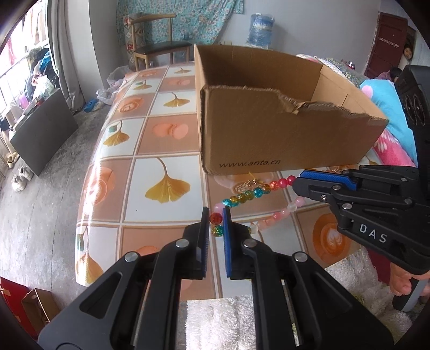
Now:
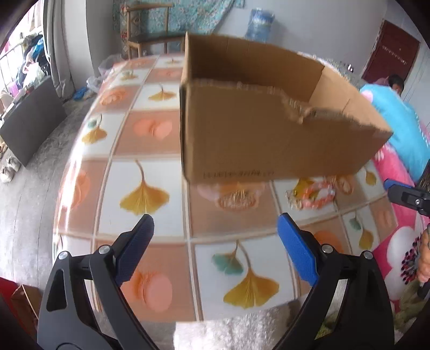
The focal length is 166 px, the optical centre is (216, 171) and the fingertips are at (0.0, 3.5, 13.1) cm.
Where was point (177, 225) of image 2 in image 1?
[198, 210]
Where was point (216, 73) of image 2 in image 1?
[226, 78]
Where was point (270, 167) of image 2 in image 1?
[276, 158]
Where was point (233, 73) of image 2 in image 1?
[239, 78]
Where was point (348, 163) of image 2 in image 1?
[348, 152]
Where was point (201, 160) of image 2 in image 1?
[218, 151]
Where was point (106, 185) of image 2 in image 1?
[131, 179]
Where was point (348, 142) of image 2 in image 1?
[343, 131]
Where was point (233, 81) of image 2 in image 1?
[240, 85]
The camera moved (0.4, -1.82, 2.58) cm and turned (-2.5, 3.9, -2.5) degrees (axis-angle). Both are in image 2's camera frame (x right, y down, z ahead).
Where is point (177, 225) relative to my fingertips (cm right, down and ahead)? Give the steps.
Match in image 1: (198, 210)
Lens distortion: too large to triangulate
Estimated depth ~ 14.7 cm
Right of the camera ~ -3.7 cm
Down from the camera ~ 5.1 cm
Offset = (right, down, depth) - fingertips = (-3.7, 5.1, 14.7) - (0.0, 3.5, 13.1) = (-3.7, 1.6, 1.6) cm
Is that point where the fingertips would close? no
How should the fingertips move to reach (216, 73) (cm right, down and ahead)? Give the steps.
Match in image 1: (226, 78)
Lens distortion: too large to triangulate
Estimated depth ~ 26.1 cm
Right of the camera ~ 0.0 cm
Down from the camera ~ -17.8 cm
Offset = (right, down, depth) - fingertips = (0.0, -17.8, 26.1) - (0.0, 3.5, 13.1) = (0.0, -21.3, 13.0) cm
Is that point where the fingertips would close? no
